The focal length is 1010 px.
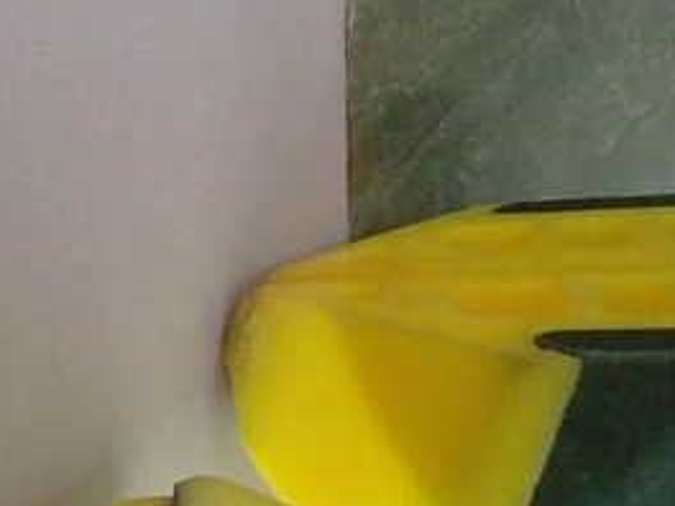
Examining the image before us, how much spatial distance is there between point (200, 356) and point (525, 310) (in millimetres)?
35

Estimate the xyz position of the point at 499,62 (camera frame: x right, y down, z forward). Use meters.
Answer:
(0.022, -0.027, 0.142)

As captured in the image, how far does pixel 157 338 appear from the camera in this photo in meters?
0.106

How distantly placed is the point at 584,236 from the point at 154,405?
2.03 inches

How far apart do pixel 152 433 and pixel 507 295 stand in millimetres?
40

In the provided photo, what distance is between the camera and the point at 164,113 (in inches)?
3.90

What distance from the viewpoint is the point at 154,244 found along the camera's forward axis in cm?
10.2

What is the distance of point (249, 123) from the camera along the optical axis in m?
0.108

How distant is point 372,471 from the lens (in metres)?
0.099

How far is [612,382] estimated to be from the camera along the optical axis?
89 millimetres

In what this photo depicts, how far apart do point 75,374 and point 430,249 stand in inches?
1.69

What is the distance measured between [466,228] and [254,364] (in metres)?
0.032

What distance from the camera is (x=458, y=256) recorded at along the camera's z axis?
0.114 meters

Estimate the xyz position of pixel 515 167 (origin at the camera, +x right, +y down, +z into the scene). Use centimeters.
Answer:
(2.6, -1.3, 15.2)

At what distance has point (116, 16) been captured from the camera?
0.092 m

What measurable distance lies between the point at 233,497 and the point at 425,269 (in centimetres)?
3.5

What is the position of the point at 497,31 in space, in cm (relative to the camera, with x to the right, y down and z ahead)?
(2.2, -3.0, 14.0)

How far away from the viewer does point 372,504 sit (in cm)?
9.9
